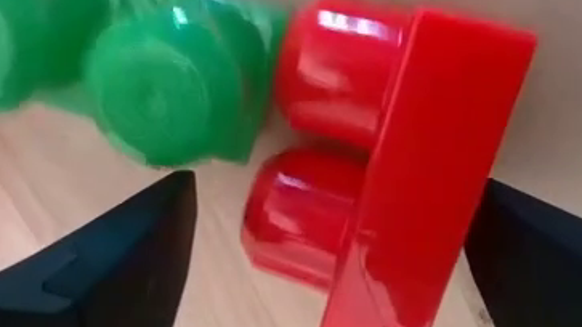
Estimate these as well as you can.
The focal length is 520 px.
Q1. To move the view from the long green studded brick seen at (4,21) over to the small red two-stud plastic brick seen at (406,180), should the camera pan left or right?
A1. right

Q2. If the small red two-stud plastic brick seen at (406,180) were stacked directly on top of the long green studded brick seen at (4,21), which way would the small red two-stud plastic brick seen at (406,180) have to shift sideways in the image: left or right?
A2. left

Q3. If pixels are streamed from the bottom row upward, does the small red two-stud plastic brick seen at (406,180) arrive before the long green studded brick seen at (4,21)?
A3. yes

